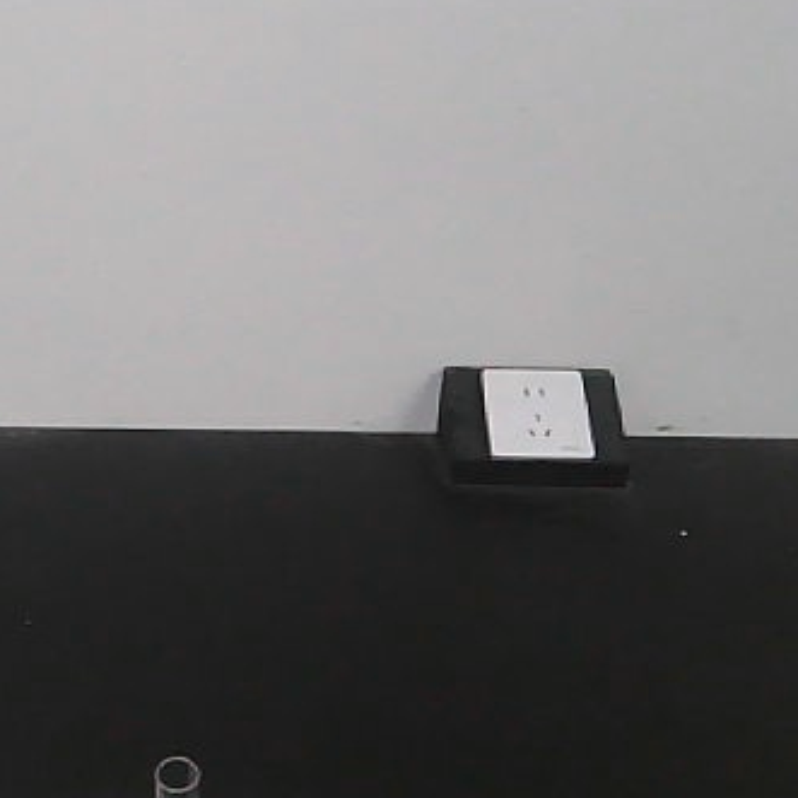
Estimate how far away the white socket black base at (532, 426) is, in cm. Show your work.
Physical size ≈ 10.4 cm
Edge pixels: (532, 367), (532, 485)
Size in pixels = 485 - 367 = 118 px
Focal length ≈ 1190 px
Depth = focal length × physical size / size in pixels = 1190 × 10.4 / 118 = 104.9 cm
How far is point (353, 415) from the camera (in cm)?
107.7
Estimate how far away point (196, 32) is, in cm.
93.8
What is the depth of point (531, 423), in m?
1.000
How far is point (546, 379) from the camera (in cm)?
102.5
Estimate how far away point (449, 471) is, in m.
1.008
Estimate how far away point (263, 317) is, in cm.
104.2
